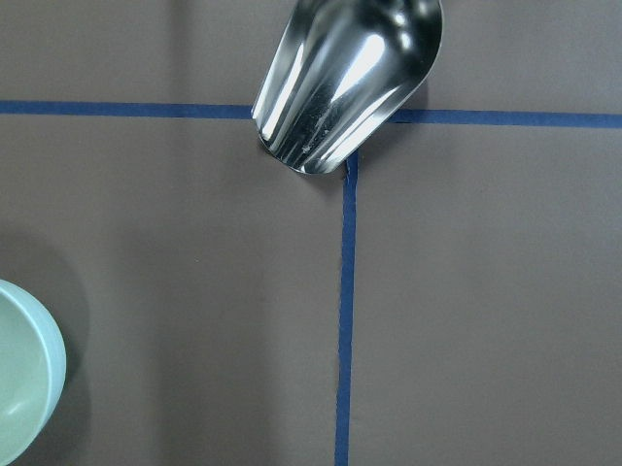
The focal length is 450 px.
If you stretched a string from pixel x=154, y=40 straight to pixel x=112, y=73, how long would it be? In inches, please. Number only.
1.6

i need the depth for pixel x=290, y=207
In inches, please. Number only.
13.2

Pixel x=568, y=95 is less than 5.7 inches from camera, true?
no

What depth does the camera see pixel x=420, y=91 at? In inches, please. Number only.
13.0

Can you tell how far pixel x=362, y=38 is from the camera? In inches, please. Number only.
12.1

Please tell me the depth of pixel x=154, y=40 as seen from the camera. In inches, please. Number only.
13.1

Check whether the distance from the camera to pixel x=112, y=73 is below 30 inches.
yes

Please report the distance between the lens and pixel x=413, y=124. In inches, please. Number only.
13.0

